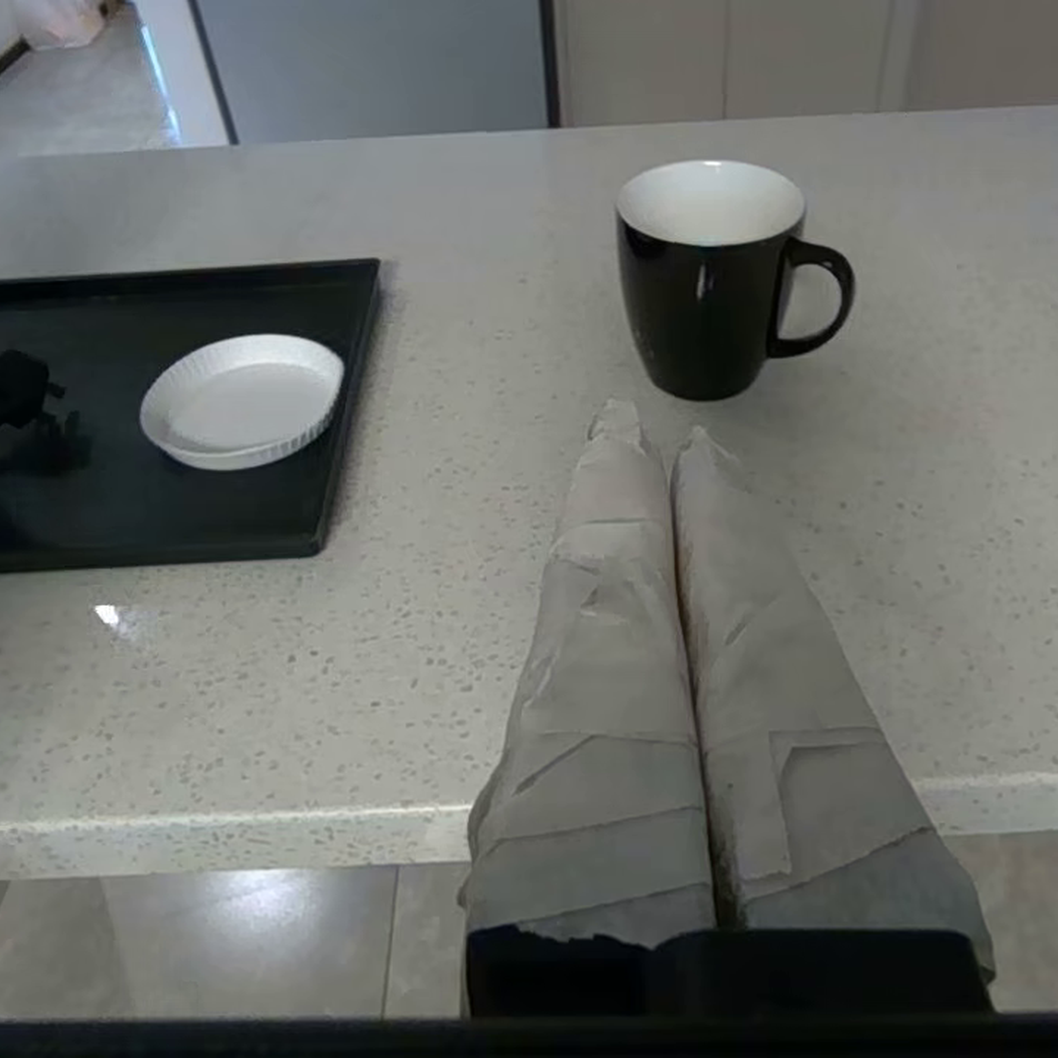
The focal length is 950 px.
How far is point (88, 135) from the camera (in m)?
2.909
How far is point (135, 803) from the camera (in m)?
0.333
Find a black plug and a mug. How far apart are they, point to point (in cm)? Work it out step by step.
Black plug: at (15, 388), depth ~ 46.1 cm
Mug: at (720, 287), depth ~ 43.2 cm
Offset in the image plane ~ 34.4 cm
Depth offset = 46.1 - 43.2 = 2.9 cm
Distance = sqrt(offset in the image plane**2 + depth offset**2) = sqrt(34.4**2 + 2.9**2) = 34.5 cm
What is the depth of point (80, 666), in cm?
37.6
